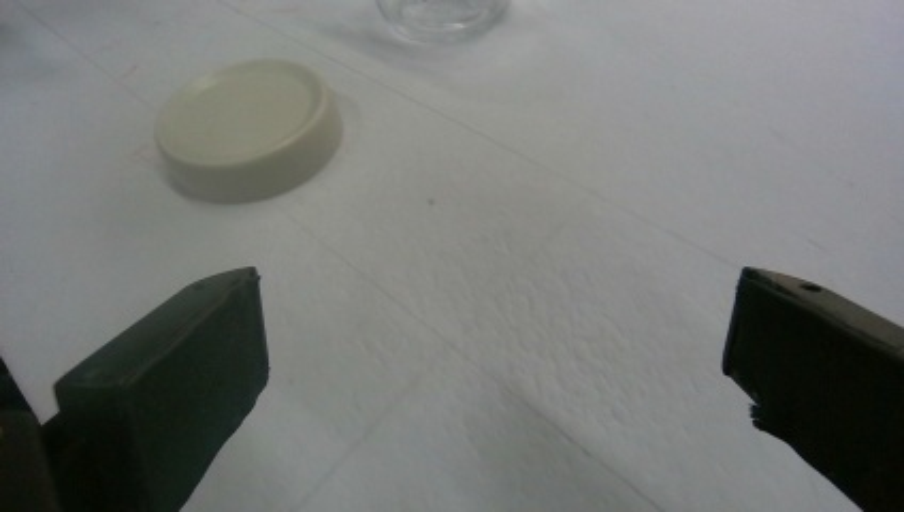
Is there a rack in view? no
The round cream lid — how wide is it in reality? Answer in a sentence. To grasp the round cream lid, the gripper must open about 79 millimetres.
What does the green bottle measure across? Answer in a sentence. I'd need a view that shows the green bottle, and this one doesn't.
